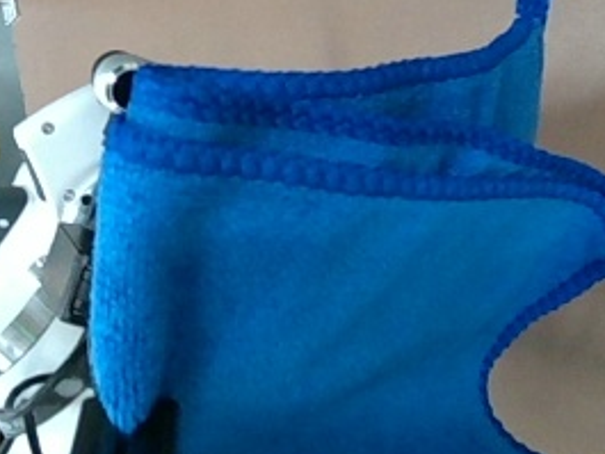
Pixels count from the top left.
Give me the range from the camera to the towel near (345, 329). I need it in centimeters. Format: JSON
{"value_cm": 15.9}
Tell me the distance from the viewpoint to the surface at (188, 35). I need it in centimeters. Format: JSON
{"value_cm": 90.5}
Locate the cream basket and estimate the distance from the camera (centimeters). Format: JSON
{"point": null, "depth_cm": null}
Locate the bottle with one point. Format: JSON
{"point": null}
